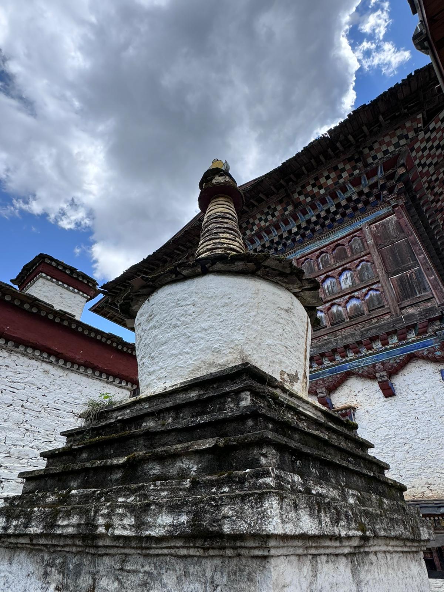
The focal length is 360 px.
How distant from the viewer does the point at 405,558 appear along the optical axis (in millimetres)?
2559

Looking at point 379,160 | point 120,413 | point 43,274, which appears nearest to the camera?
point 120,413

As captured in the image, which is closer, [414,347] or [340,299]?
[414,347]

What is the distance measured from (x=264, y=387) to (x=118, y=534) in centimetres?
106

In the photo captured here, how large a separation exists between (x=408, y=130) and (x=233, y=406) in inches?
336

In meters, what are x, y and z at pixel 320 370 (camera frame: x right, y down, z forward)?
(2.27, 1.72, 8.24)

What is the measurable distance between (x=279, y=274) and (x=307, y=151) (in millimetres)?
6742

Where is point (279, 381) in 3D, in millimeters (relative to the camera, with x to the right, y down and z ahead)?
(382, 570, 2398)

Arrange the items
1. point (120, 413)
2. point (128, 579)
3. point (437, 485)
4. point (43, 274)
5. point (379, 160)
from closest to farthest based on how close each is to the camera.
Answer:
point (128, 579) → point (120, 413) → point (437, 485) → point (379, 160) → point (43, 274)

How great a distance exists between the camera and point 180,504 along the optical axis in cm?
165

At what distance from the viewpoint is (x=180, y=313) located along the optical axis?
279 centimetres

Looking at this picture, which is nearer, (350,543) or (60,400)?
(350,543)

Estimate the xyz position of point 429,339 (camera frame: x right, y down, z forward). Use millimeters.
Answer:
(4028, 844, 6965)

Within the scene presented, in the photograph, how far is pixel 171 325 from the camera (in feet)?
9.16

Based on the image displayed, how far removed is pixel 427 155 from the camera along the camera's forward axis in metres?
8.93

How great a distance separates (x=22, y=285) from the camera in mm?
11031

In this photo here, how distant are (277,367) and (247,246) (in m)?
8.39

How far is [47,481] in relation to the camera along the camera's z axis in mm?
2613

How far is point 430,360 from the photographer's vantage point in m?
6.90

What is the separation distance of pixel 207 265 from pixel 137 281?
2.15 ft

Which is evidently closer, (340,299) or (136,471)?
(136,471)

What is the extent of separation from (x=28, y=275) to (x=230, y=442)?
10.9 m

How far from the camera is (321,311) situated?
8875mm
